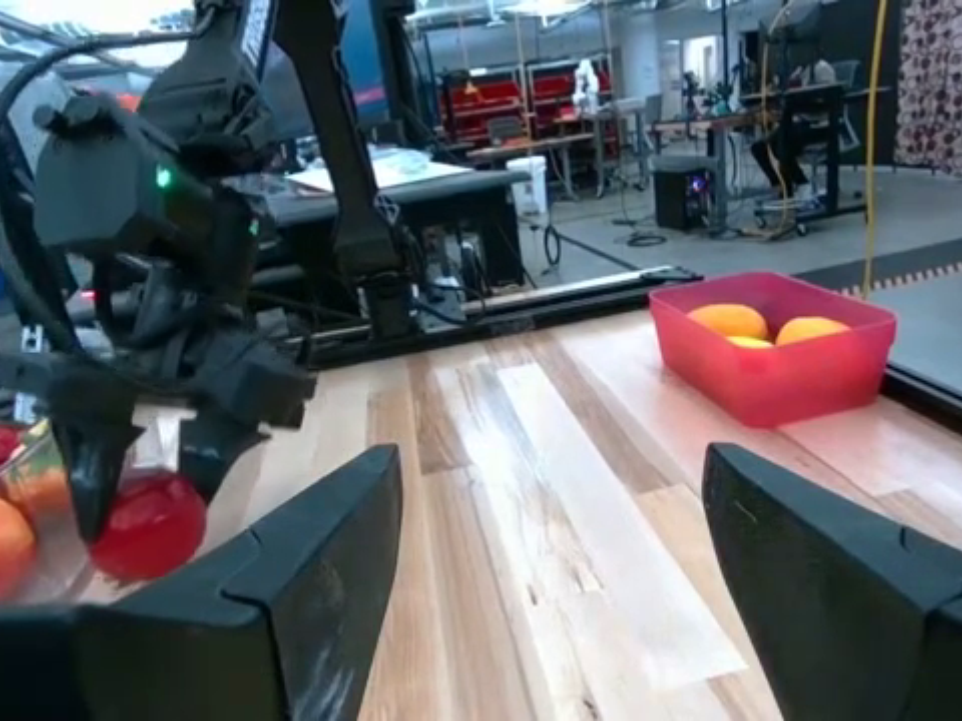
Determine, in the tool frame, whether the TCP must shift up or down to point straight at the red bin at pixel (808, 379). down
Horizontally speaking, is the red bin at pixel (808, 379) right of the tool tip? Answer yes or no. Yes
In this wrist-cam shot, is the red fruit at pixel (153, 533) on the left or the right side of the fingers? left
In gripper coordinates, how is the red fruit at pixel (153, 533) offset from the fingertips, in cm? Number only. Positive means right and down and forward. -20.4, 15.8, 21.2
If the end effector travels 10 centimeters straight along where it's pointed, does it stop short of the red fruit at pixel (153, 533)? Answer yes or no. Yes
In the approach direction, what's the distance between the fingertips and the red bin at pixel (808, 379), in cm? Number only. 34.1
